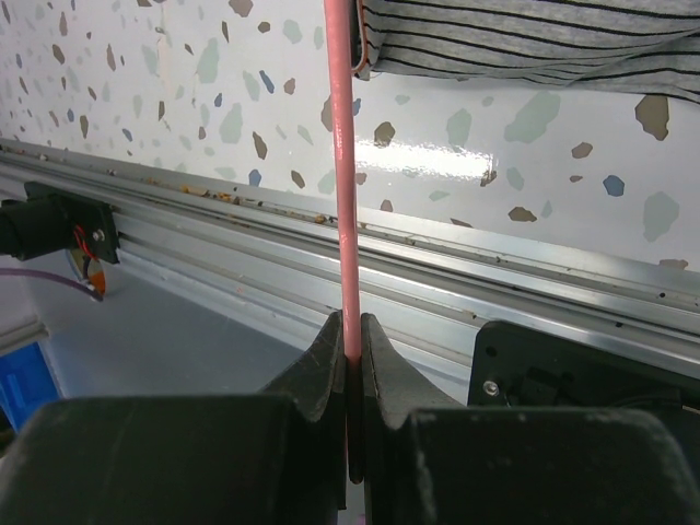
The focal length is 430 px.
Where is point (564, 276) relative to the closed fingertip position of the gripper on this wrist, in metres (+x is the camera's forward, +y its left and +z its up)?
(0.069, -0.106, 0.014)

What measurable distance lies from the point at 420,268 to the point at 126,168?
0.32 metres

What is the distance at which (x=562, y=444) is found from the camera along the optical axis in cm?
3.1

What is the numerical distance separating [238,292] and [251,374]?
88 millimetres

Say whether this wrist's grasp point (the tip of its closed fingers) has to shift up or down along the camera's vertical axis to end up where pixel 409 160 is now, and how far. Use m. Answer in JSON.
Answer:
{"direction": "up", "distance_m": 0.078}

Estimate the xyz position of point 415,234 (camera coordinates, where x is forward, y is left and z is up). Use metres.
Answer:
(0.262, -0.034, 0.021)

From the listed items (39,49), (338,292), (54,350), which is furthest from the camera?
(54,350)

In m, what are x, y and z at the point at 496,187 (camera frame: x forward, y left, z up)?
(0.216, -0.069, 0.041)

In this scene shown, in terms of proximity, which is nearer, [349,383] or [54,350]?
[349,383]

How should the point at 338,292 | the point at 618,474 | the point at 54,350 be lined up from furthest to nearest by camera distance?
the point at 54,350
the point at 338,292
the point at 618,474

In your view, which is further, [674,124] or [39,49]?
[39,49]

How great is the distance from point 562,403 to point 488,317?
0.22 m

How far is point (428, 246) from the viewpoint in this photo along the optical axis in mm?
260

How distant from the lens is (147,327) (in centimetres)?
51.1

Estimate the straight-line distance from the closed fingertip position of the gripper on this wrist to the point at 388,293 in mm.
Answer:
135

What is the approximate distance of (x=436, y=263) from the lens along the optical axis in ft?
0.86

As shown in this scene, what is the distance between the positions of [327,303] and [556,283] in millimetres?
158

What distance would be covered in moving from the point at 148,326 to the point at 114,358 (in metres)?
0.16

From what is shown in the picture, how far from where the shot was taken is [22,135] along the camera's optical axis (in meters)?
0.53

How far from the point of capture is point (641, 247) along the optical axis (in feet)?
0.62

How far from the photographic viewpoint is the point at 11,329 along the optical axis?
28.72 inches

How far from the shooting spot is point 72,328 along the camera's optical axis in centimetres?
67.5

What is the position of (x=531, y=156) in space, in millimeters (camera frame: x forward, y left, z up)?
(202, -81, 53)

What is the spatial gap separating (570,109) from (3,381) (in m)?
1.03

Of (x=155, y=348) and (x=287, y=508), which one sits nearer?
(x=287, y=508)

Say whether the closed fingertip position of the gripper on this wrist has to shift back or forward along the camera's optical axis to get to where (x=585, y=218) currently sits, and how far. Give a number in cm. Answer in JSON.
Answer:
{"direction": "forward", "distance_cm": 4.8}

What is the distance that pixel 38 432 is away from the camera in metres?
0.03
